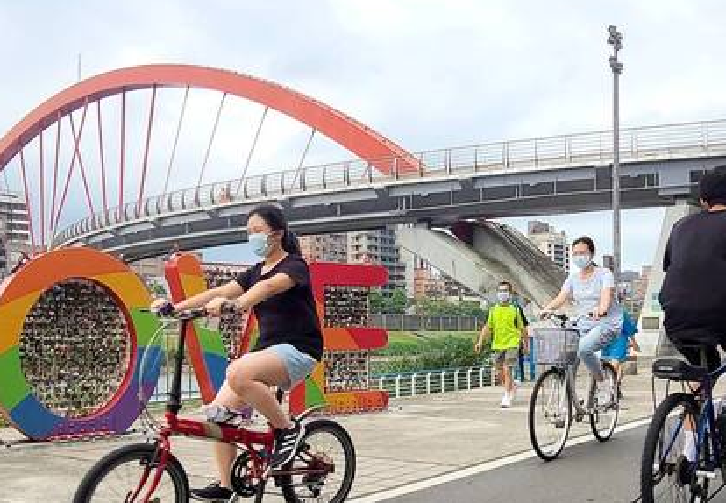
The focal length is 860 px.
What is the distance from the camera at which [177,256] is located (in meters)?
9.66

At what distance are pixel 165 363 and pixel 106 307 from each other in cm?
455

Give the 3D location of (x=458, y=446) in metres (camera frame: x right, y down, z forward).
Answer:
(0.88, 1.82, 8.06)

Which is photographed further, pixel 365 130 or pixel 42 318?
pixel 365 130

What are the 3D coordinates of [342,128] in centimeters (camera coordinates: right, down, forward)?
(-119, -686, 4829)

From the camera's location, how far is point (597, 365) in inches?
322

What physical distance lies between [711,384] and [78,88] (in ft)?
197

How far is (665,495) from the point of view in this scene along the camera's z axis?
4325 mm

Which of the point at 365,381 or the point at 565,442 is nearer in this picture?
the point at 565,442

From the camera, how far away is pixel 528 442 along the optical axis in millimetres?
8245

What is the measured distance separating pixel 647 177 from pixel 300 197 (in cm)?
1670

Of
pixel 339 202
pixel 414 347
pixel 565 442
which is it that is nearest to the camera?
pixel 565 442

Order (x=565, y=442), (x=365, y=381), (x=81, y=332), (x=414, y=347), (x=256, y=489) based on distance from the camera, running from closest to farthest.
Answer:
(x=256, y=489) < (x=565, y=442) < (x=81, y=332) < (x=365, y=381) < (x=414, y=347)

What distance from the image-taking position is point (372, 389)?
11.7 metres

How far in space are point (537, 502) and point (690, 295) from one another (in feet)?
5.65

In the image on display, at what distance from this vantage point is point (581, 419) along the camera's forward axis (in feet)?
26.1

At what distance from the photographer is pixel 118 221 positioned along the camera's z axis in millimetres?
56229

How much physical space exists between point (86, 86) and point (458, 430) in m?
55.2

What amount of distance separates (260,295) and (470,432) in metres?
5.13

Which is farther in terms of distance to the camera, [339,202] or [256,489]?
[339,202]

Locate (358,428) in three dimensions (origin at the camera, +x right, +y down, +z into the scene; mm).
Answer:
(-58, 1967, 9501)

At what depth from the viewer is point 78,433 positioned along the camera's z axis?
28.5 feet

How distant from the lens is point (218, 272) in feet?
38.9
